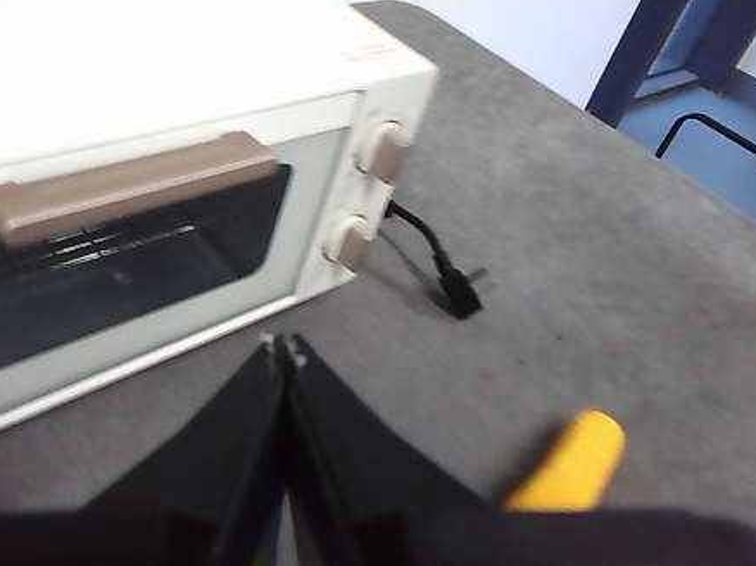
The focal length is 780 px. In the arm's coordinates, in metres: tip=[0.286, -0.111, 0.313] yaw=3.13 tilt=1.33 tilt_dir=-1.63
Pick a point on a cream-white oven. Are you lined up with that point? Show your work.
Cream-white oven: pixel (31, 163)
Spot straight below the gripper: below the picture
Offset right in the picture ≈ -0.086 m
Offset up in the picture ≈ 0.186 m
Picture right, in the arm's axes = (cos(yaw), sin(yaw)) = (cos(3.13), sin(3.13)) = (-1.000, 0.012)
Picture up, in the arm's axes = (-sin(yaw), cos(yaw)) = (-0.012, -1.000)
Move = offset right × picture right + offset up × picture up = -0.086 × (-1.000, 0.012) + 0.186 × (-0.012, -1.000) = (0.084, -0.187) m
New position = tip + move = (0.286, -0.111) + (0.084, -0.187) = (0.370, -0.298) m
Distance to move = √(0.084² + (-0.187)²) = 0.205 m
Lined up (within 0.02 m)? 0.205 ≥ 0.02, so no
